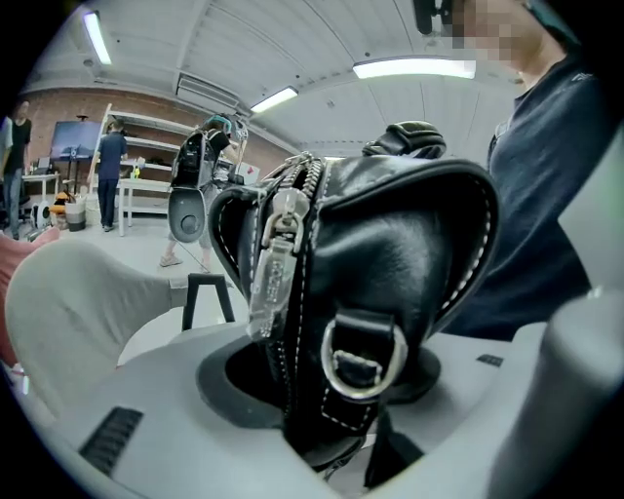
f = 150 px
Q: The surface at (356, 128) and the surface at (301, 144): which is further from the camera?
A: surface at (301, 144)
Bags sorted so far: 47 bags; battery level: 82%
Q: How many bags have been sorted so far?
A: 47 bags
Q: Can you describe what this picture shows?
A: A fisheye view of a black leather bag with white stitching close to the camera, in a bright workshop-like room with several people, shelves and tables.
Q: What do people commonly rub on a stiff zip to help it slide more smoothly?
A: Wax or a pencil tip
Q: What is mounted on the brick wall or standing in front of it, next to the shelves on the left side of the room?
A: A dark screen
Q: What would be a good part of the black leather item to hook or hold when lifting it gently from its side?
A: The metal D-ring
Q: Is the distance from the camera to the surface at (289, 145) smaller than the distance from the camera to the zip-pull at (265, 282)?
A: no
